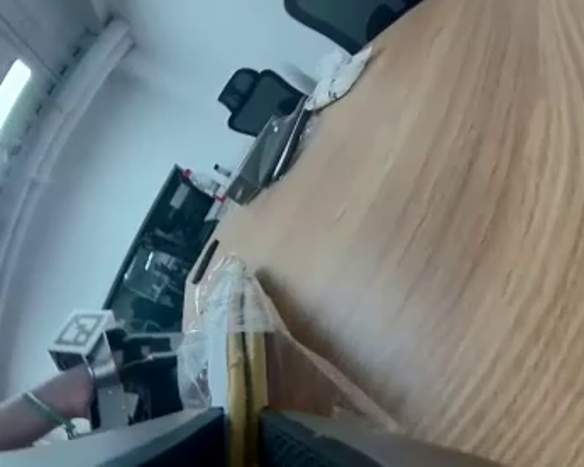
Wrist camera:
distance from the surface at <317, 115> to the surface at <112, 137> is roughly 2.948 meters
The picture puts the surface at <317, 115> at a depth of 0.556 meters.
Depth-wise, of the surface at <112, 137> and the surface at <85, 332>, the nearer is the surface at <85, 332>.
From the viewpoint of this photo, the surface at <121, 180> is 2.569 meters away.
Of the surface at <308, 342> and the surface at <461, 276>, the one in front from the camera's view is the surface at <461, 276>.
